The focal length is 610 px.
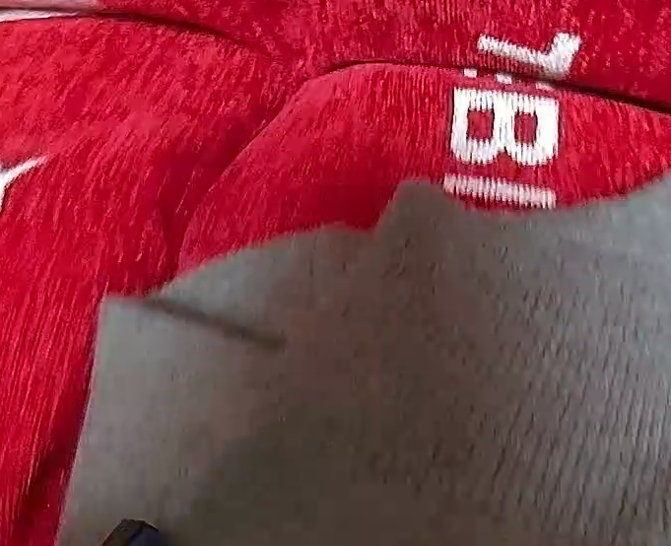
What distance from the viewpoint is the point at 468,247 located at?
138mm

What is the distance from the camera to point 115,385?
13.6 cm

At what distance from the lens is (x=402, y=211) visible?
0.142 m

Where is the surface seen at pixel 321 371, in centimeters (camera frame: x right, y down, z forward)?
(-0.3, 2.0, 12.7)

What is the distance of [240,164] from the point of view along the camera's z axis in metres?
0.213

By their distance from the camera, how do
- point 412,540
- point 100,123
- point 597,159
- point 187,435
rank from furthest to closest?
point 100,123 → point 597,159 → point 187,435 → point 412,540

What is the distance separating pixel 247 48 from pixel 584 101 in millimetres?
143

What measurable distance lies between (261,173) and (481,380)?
0.114 meters

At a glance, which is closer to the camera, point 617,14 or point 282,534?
point 282,534

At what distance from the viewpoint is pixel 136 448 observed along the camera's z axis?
0.411 feet

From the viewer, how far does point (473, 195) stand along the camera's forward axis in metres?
0.170

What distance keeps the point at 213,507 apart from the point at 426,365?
0.173 ft

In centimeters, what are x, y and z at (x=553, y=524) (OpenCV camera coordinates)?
(4.0, 4.7, 10.2)

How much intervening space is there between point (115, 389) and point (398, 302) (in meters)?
0.069

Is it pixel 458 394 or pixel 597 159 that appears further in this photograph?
pixel 597 159

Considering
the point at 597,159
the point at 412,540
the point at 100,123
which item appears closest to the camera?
the point at 412,540

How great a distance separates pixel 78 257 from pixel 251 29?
0.117 meters

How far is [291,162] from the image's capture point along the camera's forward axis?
201 mm

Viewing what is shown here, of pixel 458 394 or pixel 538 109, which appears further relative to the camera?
pixel 538 109

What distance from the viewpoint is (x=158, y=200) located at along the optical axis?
20.0 centimetres

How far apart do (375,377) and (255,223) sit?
0.264 feet

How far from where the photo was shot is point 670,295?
0.130 metres

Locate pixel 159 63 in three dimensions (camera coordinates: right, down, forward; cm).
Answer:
(-7.4, -8.7, 23.4)
